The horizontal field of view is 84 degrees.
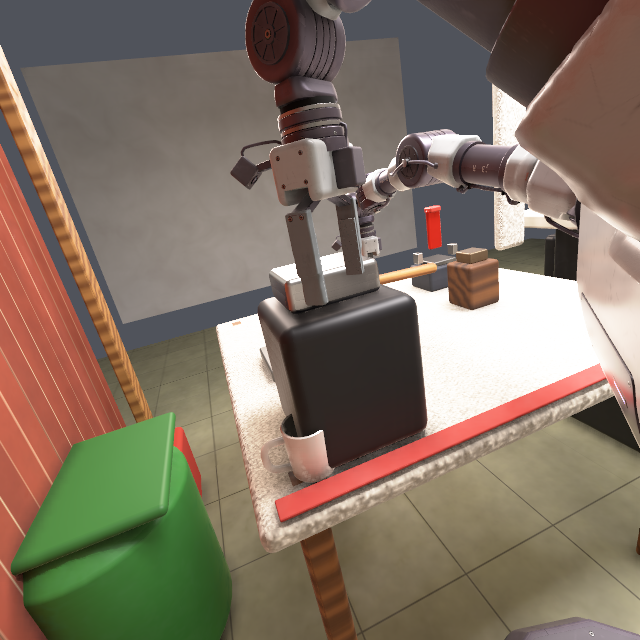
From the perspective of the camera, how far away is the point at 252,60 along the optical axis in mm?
324

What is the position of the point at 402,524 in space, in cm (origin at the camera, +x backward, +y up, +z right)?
(-122.3, -71.0, 28.6)

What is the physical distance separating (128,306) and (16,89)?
3905mm

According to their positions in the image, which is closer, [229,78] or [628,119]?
[628,119]

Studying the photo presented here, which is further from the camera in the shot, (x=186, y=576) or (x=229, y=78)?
(x=229, y=78)

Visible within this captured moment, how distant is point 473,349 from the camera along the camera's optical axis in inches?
30.31

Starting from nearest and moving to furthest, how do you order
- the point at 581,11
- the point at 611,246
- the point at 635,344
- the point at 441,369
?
1. the point at 581,11
2. the point at 611,246
3. the point at 635,344
4. the point at 441,369

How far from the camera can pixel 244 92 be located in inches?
170.19

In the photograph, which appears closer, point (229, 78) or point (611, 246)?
point (611, 246)

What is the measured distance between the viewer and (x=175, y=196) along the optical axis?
437.6 cm

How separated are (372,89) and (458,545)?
535.4cm

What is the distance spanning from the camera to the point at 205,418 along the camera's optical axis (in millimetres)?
2091

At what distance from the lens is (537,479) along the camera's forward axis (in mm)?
1291

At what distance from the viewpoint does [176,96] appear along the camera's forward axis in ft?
13.474

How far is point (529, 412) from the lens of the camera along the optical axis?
54.2 centimetres

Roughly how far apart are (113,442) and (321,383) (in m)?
0.861

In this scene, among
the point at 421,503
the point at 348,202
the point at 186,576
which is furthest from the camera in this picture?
the point at 421,503

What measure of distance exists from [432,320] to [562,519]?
819 mm

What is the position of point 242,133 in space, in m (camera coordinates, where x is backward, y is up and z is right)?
(-4.435, 2.347, -0.975)

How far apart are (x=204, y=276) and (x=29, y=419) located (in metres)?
4.041

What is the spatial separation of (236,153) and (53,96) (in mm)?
1936

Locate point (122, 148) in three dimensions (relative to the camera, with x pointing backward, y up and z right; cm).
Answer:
(-406.9, 198.0, -228.0)

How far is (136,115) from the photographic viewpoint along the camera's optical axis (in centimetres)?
403.0
